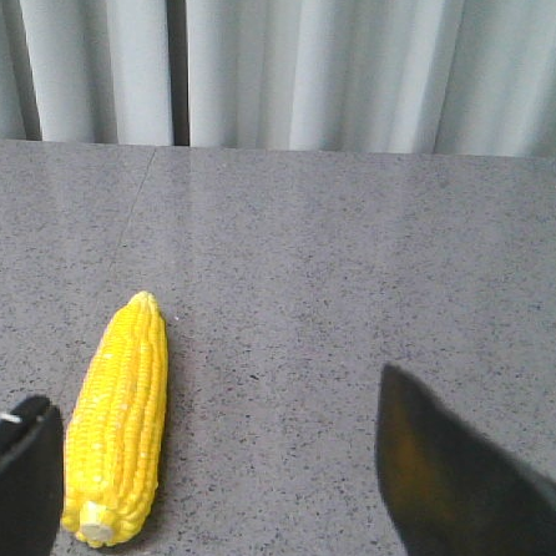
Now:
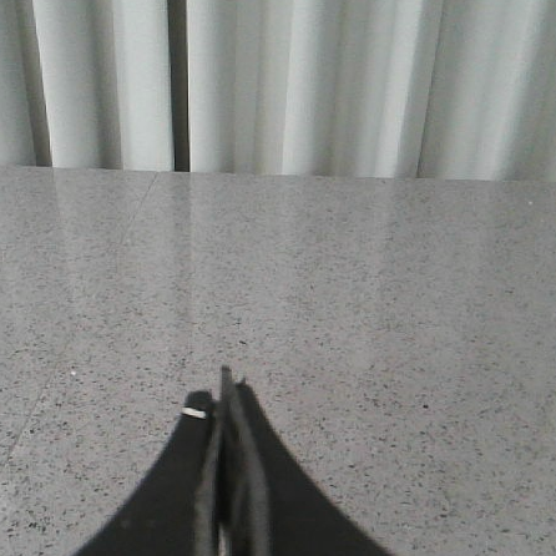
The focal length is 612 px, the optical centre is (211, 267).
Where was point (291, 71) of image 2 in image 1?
[302, 39]
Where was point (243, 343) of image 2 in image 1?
[254, 378]
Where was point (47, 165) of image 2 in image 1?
[37, 139]
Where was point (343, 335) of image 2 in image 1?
[361, 367]
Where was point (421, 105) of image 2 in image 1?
[444, 76]
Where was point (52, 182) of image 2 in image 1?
[43, 161]
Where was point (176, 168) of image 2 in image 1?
[176, 143]
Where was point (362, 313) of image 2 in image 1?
[380, 337]
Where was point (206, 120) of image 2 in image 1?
[208, 91]
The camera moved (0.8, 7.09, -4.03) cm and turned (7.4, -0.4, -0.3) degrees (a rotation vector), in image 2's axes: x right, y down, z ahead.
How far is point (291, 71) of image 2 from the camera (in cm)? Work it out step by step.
Match in image 1: (302, 39)
Lens distortion: small
Corrected for the turn = (302, 39) rotated by (-7.4, 0.4, 0.3) degrees = (304, 126)
Parallax in y = 126 - 71 = 55 px
Pixels from centre = 126 - 267 = -141 px
Depth = (focal length * move down - pixels from centre * move ahead) / parallax = (612 * 7.09 - (-141) * (-4.03)) / 55 = (4339.08 - 568.23) / 55 = 3770.85 / 55 = 68.6 cm
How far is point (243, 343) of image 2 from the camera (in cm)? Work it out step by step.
Match in image 1: (254, 378)
Lens distortion: small
Corrected for the turn = (254, 378) rotated by (-7.4, 0.4, 0.3) degrees = (259, 462)
Parallax in y = 462 - 343 = 119 px
Pixels from centre = 462 - 267 = 195 px
Depth = (focal length * move down - pixels from centre * move ahead) / parallax = (612 * 7.09 - 195 * (-4.03)) / 119 = (4339.08 - (-785.85)) / 119 = 5124.93 / 119 = 43.1 cm
